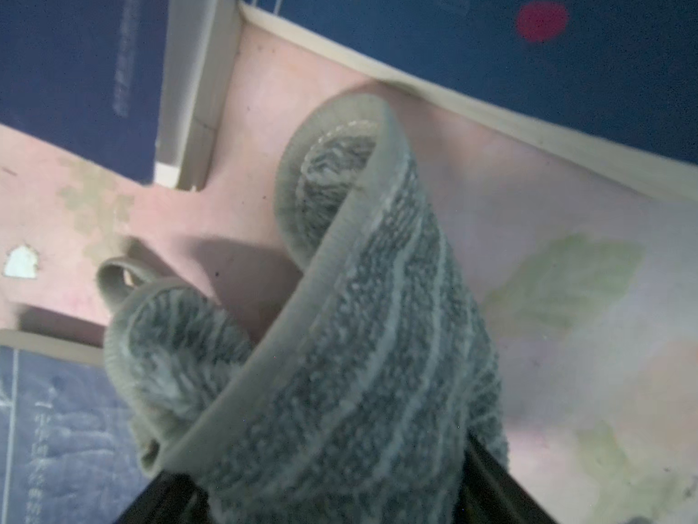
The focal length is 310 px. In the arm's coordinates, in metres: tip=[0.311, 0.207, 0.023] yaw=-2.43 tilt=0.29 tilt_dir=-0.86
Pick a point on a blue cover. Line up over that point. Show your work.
Blue cover: at (640, 75)
Going straight down, the gripper lands at: (317, 406)
Offset right in the picture ~ 0.073 m
Offset up in the picture ~ 0.092 m
Picture right, in the arm's axes = (cos(yaw), sin(yaw)) = (cos(-2.43), sin(-2.43)) = (-0.757, -0.653)
Picture up, in the arm's axes = (-sin(yaw), cos(yaw)) = (0.653, -0.757)
Move = offset right * picture right + offset up * picture up = 0.073 * (-0.757, -0.653) + 0.092 * (0.653, -0.757) = (0.005, -0.117) m
New position = tip + move = (0.311, 0.207) + (0.005, -0.117) = (0.316, 0.090) m
Distance to move = sqrt(0.005**2 + (-0.117)**2) = 0.117 m
Lined up before the move (within 0.02 m)? 0.117 >= 0.02, so no
